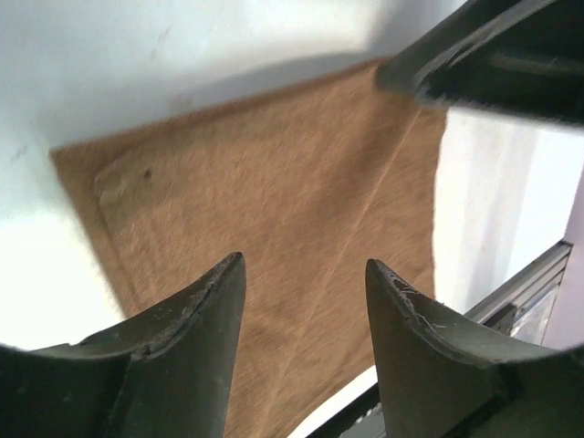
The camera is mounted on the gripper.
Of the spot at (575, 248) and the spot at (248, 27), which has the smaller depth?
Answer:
the spot at (248, 27)
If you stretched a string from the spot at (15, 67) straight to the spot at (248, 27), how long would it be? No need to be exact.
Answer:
approximately 9 cm
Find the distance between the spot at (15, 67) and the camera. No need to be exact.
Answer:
approximately 13 cm
